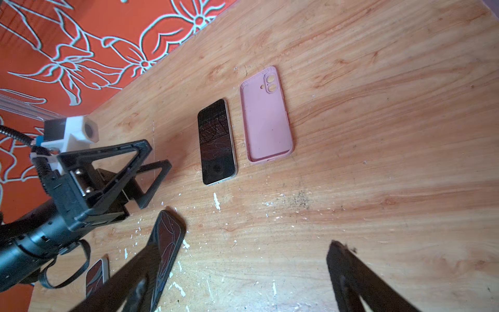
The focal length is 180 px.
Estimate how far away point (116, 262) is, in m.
0.383
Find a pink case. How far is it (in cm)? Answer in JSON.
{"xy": [267, 131], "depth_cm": 27.7}
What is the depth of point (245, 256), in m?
0.247
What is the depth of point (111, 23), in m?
0.457
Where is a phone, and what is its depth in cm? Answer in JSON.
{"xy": [219, 165], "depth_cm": 30.3}
